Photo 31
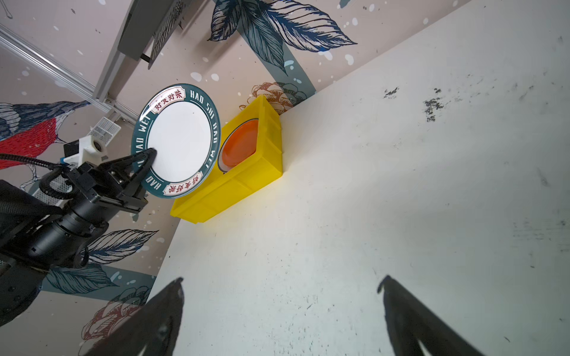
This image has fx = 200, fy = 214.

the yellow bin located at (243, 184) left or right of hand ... left
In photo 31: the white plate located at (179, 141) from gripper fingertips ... 31.6 cm
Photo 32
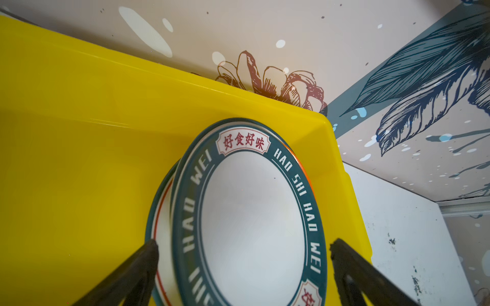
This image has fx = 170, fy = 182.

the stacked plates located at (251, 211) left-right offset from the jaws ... right by 0.9 cm
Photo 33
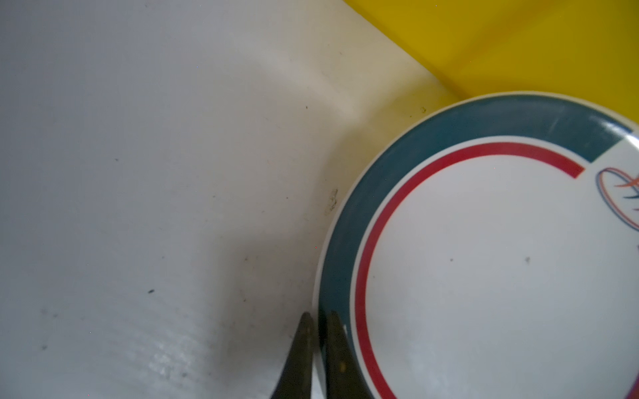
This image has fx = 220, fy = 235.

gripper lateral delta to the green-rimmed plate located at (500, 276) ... right by 9.1 cm
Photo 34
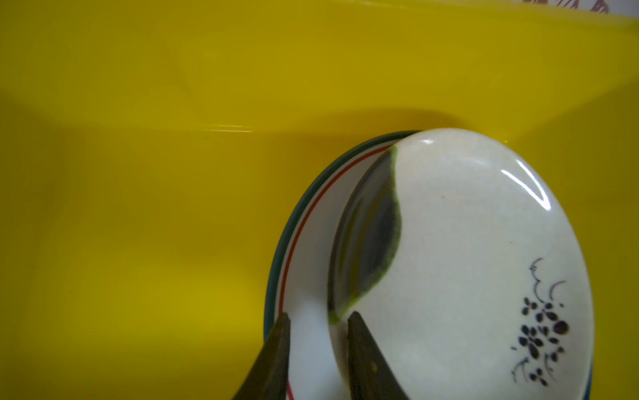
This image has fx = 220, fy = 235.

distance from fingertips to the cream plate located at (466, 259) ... 9.2 cm
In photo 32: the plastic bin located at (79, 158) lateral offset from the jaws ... left by 16.4 cm
